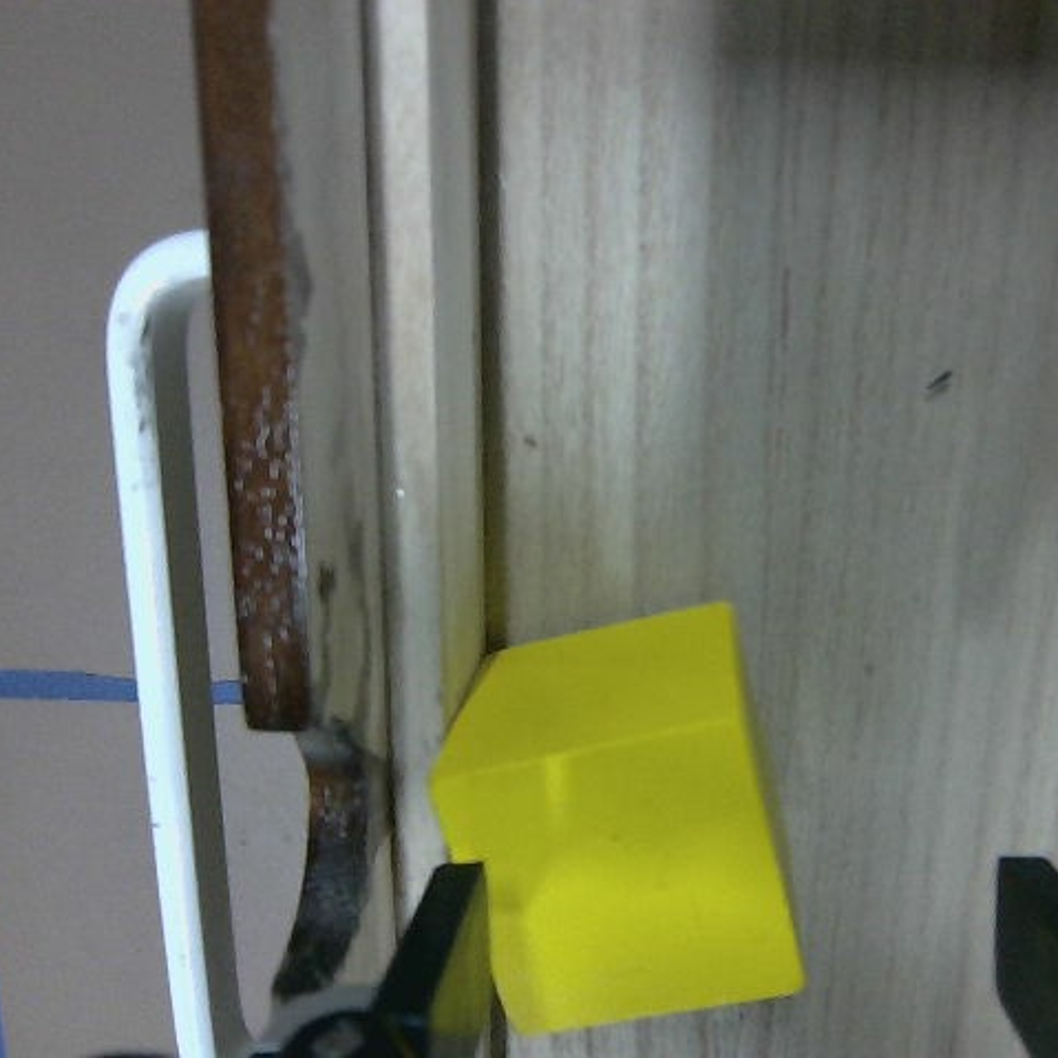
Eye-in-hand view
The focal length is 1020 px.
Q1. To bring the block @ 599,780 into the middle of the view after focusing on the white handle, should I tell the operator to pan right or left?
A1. Right.

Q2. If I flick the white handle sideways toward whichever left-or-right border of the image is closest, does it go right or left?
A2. Left.

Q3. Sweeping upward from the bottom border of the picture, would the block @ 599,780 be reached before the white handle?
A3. Yes.

